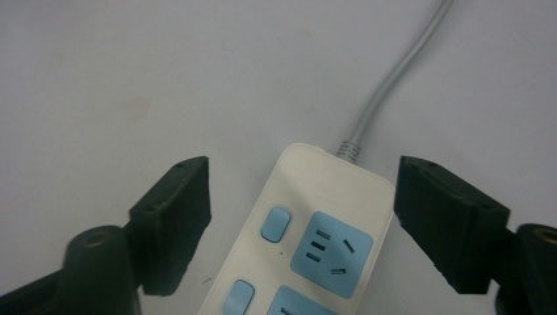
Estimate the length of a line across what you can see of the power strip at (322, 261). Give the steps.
Physical span: about 6.8 cm
Edges: (246, 223), (366, 283)
Span in pixels = sqrt((366 - 246)^2 + (283 - 223)^2) = 134 px
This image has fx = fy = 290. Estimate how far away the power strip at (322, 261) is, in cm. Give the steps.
Distance = focal length * physical span / span in pixels = 290 * 6.8 / 134 = 14.7 cm
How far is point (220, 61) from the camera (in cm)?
22.1
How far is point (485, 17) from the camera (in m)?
0.216
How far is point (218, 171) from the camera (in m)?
0.194
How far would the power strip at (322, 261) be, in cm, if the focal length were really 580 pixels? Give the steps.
Distance = focal length * physical span / span in pixels = 580 * 6.8 / 134 = 29.4 cm
